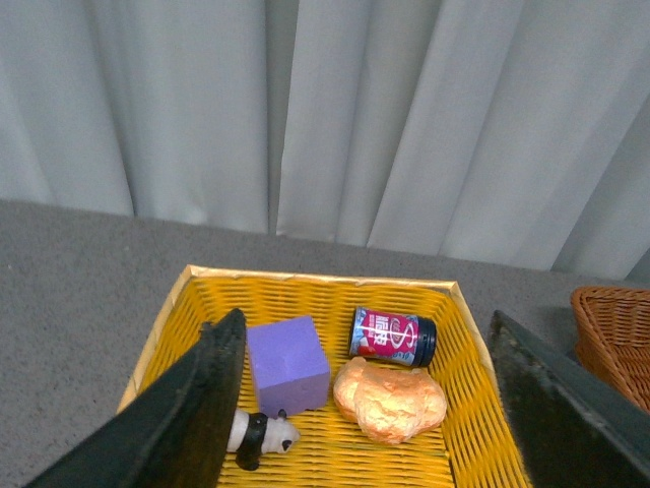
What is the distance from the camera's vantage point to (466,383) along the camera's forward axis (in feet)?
1.15

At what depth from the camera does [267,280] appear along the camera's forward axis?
401mm

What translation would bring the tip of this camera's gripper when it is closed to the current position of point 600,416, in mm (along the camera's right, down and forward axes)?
(35, 9, -36)

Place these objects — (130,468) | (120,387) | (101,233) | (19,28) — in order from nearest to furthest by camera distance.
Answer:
(130,468)
(120,387)
(19,28)
(101,233)

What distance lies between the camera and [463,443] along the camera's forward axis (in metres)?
0.33

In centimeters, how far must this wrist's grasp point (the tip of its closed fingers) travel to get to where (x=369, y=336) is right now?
27.7

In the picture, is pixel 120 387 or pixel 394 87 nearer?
pixel 120 387

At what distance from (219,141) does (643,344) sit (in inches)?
21.07

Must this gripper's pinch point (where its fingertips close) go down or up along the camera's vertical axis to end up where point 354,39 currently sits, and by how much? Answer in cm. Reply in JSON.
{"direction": "up", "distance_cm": 22.0}

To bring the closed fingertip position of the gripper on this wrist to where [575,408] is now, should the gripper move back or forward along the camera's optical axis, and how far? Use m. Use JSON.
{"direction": "back", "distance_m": 0.033}

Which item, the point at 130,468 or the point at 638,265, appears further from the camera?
the point at 638,265

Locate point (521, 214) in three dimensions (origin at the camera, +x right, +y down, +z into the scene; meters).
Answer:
(0.248, -0.046, 0.509)

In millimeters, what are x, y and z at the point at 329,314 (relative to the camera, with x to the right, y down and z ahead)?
(5, 66, 417)

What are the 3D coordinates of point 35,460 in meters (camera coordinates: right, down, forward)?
(-0.219, 0.158, 0.303)

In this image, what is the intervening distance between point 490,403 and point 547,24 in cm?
35.0

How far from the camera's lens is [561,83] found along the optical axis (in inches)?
16.12

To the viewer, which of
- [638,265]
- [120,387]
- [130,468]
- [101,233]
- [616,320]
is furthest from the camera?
[638,265]

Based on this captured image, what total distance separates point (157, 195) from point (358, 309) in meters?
0.32

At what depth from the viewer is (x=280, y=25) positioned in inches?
16.01

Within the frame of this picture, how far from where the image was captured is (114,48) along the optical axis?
0.43 m

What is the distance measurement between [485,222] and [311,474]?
37.2 cm

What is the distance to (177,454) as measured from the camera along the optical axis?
64mm

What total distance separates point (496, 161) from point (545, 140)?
2.15 inches

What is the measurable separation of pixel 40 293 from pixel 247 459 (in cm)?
30.0

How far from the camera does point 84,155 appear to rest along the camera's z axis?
492mm

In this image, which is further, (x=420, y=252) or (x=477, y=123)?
(x=420, y=252)

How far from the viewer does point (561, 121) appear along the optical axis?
43.1 centimetres
